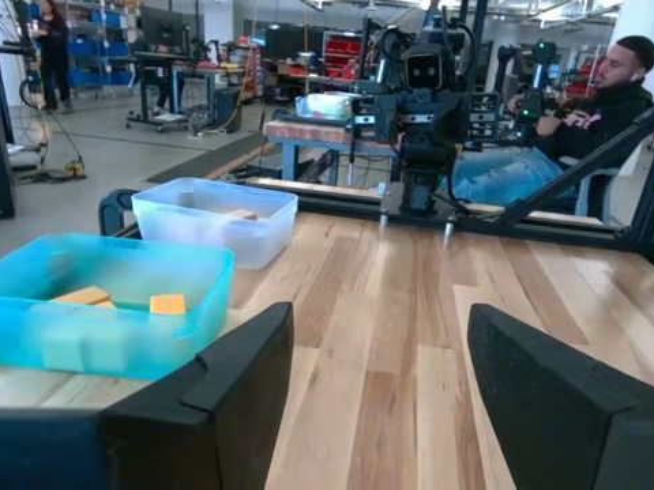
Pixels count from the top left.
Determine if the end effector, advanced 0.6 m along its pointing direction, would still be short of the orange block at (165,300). Nope.
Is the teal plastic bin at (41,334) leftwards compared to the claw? Yep.
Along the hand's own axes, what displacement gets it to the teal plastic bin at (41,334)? 0.239 m left, 0.115 m down and 0.186 m forward.
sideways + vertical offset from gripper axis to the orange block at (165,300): 0.178 m left and 0.124 m down.
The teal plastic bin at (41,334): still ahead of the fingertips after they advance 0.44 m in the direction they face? Nope.
